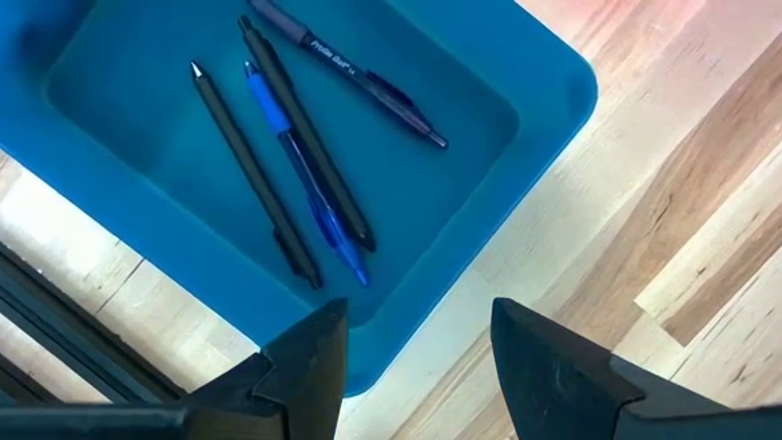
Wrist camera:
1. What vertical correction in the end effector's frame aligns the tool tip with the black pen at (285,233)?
2.3 centimeters down.
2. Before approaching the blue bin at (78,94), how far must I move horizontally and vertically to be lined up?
19.0 centimeters to the left / 5.3 centimeters up.
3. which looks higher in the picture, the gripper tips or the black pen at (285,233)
The black pen at (285,233).
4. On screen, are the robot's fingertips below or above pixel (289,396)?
Above.
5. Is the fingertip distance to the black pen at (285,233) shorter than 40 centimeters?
Yes.
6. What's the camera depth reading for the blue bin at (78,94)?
24.7 centimeters.
